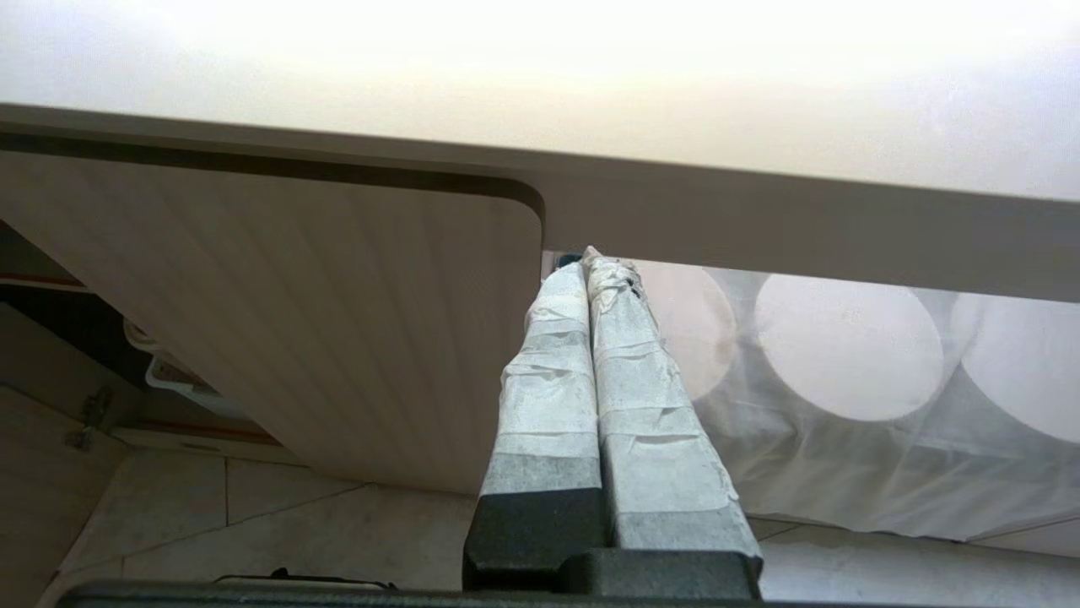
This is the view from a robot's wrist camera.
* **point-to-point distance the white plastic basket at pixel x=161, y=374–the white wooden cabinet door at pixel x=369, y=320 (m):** 0.674
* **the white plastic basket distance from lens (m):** 0.892
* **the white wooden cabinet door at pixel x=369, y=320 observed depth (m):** 0.442
